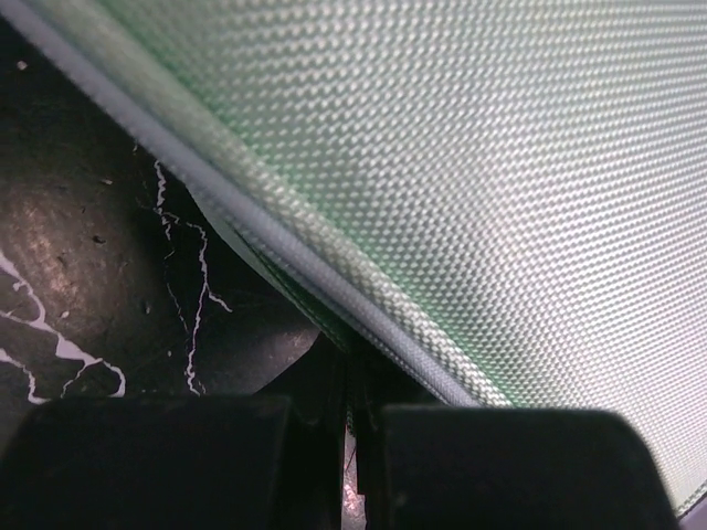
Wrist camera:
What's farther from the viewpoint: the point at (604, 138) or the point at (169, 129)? point at (604, 138)
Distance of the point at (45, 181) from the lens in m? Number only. 0.121
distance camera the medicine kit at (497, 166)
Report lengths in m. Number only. 0.092
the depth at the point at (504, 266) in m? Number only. 0.096
